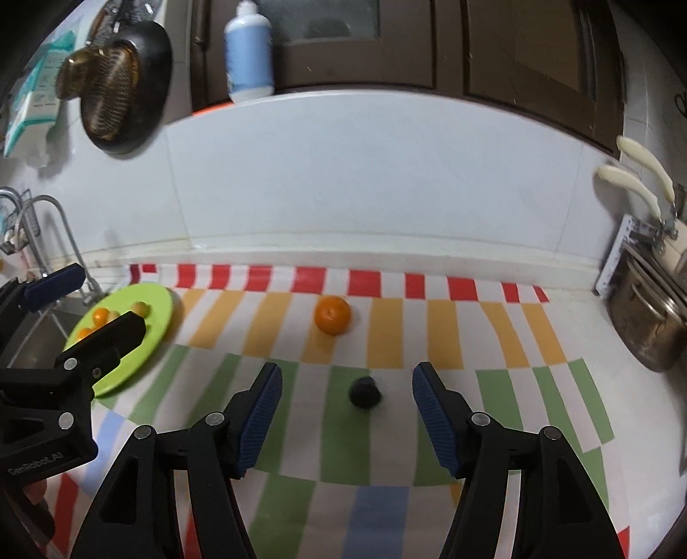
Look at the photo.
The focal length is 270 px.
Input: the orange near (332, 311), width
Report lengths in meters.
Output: I'd estimate 0.039 meters.
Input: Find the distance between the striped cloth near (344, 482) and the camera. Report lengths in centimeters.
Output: The striped cloth near (344, 482) sits about 16.3 centimeters away.
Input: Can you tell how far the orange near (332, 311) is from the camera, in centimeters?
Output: The orange near (332, 311) sits about 27.1 centimeters away.
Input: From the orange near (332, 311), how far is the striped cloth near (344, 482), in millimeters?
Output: Roughly 165 millimeters in a straight line.
